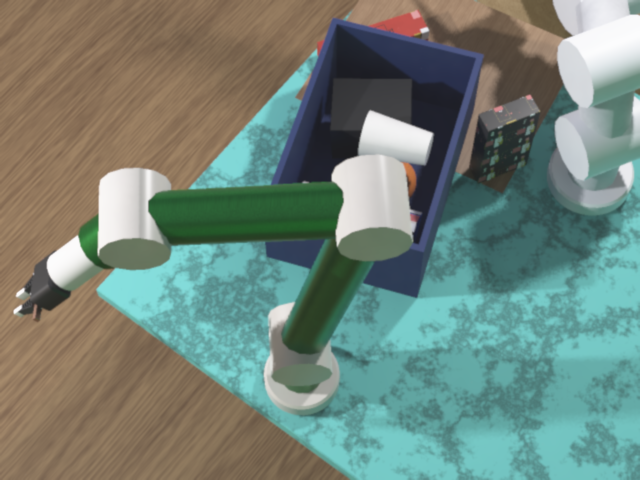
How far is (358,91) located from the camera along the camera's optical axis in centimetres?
219.1

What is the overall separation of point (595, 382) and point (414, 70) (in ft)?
1.99

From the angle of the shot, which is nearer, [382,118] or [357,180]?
[357,180]

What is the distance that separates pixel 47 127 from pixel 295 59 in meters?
0.64

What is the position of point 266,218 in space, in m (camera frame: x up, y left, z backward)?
(0.026, 0.064, -1.569)

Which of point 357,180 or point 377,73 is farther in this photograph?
point 377,73

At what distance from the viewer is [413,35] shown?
2331mm

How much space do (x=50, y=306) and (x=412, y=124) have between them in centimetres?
82.6

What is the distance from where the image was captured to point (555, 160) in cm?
221.9

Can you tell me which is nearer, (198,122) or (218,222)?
(218,222)

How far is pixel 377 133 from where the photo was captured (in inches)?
81.46

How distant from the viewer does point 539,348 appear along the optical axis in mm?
2101

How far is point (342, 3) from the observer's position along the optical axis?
11.125ft

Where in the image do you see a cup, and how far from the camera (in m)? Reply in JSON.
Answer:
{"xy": [394, 139], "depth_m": 2.068}

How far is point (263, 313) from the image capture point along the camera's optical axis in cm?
213.3

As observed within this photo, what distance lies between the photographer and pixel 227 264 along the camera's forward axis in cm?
217.4

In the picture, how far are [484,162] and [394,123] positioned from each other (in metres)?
0.19

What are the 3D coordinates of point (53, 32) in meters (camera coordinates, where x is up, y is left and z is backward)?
(0.533, 0.684, -3.357)
